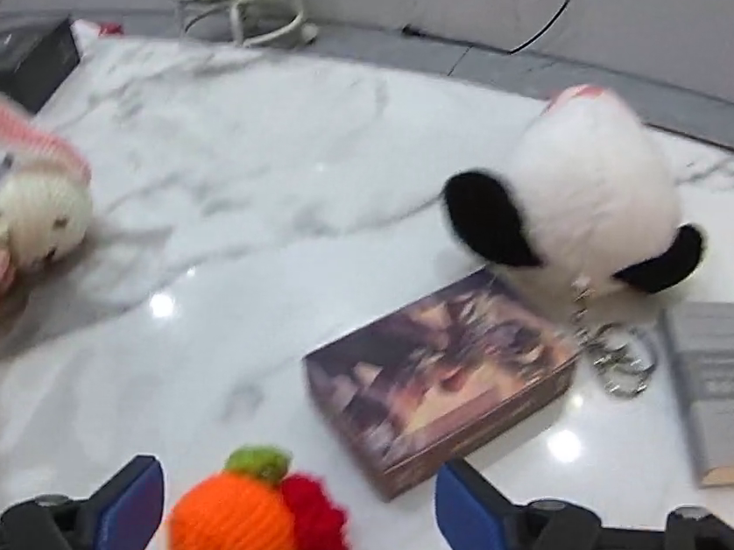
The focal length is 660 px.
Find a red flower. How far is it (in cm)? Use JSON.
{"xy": [321, 542], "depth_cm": 18.8}
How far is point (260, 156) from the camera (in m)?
0.376
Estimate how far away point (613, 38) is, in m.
1.158
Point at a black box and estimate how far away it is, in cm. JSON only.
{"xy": [29, 63], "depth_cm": 44.6}
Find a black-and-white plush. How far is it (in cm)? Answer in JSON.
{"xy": [583, 201], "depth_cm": 23.1}
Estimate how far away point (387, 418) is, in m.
0.216
